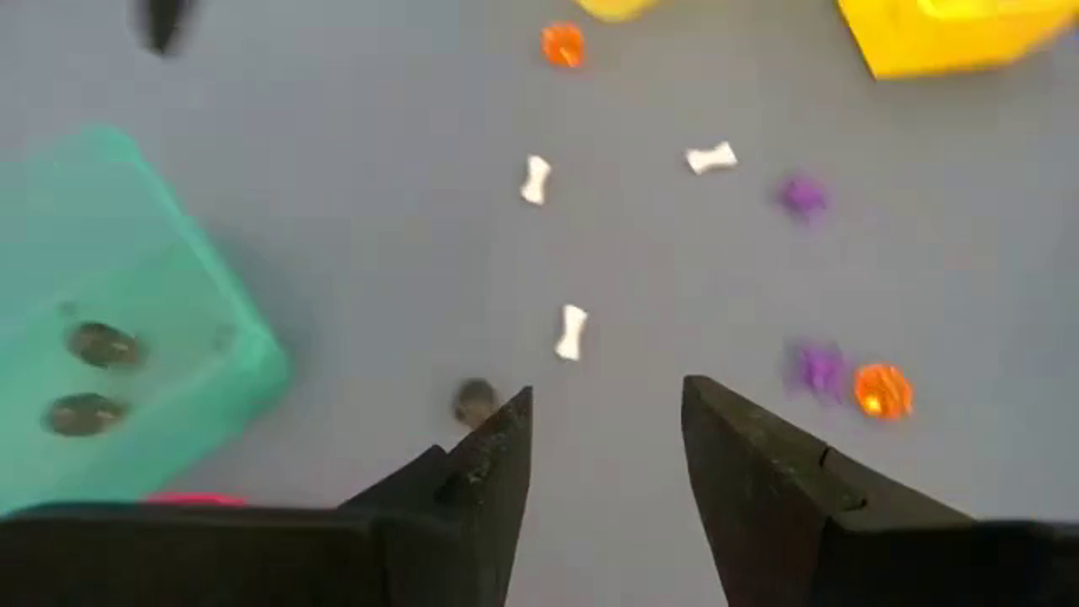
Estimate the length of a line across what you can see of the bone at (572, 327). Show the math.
Real span ≈ 2.4 cm
Edge pixels: (566, 358), (576, 308)
Span in the image = √((576 - 566)² + (358 - 308)²) = 51 px
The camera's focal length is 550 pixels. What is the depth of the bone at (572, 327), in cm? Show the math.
Depth = focal length × real span / span in the image = 550 × 2.4 / 51 = 25.9 cm
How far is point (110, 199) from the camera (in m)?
0.24
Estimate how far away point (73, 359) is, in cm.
24.9
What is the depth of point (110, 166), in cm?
23.3
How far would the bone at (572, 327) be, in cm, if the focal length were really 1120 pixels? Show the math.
Depth = focal length × real span / span in the image = 1120 × 2.4 / 51 = 52.7 cm
